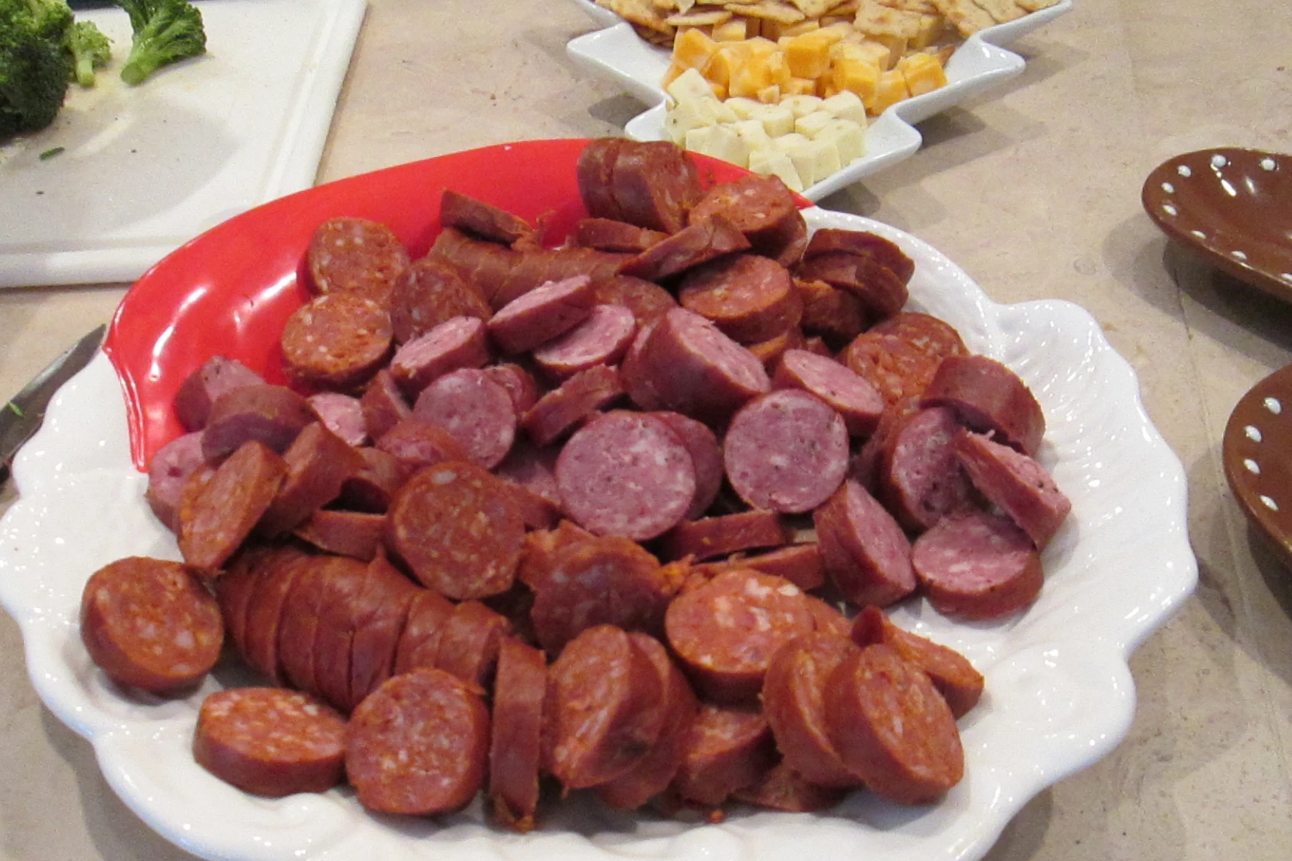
- direct distance the chorizo slice located at (518, 733)–the spot at pixel (1179, 804) (cm): 20.9
- dist the white ceramic serving tray located at (589, 844) to the kielbasa slice located at (894, 727) (cm): 8.2
- sensor-to-white ceramic serving tray located at (589, 844) distance (cm): 35.1
- distant one of the chorizo slice located at (518, 733), the spot at pixel (1179, 804): spot at pixel (1179, 804)
- farther of the spot at pixel (103, 430) and the spot at pixel (598, 708): spot at pixel (103, 430)
